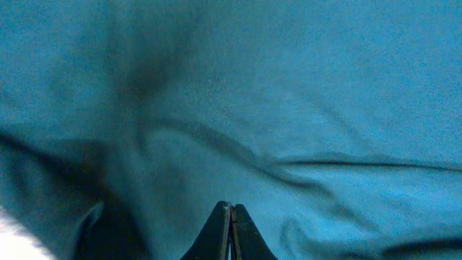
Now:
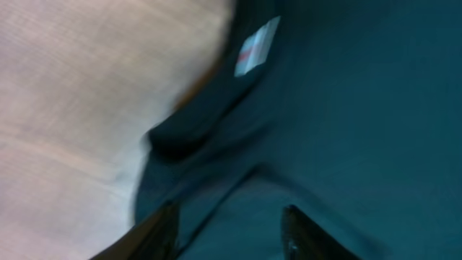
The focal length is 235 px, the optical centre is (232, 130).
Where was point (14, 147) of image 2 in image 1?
out of view
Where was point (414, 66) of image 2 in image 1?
[148, 198]
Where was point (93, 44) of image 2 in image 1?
out of view
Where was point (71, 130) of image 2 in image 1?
out of view
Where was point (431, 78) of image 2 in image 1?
[170, 201]
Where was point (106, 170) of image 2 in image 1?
out of view
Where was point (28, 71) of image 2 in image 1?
out of view
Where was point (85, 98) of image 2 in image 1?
out of view
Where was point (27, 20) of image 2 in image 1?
out of view
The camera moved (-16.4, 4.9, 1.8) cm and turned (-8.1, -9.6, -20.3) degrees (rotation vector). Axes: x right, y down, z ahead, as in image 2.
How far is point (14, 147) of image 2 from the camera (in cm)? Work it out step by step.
Match in image 1: out of view, so can't triangulate
Depth by eye ≈ 21.4 cm
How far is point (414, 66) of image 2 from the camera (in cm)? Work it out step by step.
Match in image 1: (148, 198)
Lens distortion: small
With the camera's turn undone = (148, 198) rotated by (8.1, 9.6, 20.3) degrees = (180, 137)
Shift in x = 180 - 414 = -234 px
Pixels from centre = 180 - 232 = -52 px
Depth = (focal length * move right - pixels from centre * move ahead) / shift = (235 * (-16.4) - (-52) * 1.8) / (-234) = (-3854 - (-93.6)) / (-234) = -3760.4 / (-234) = 16.1 cm
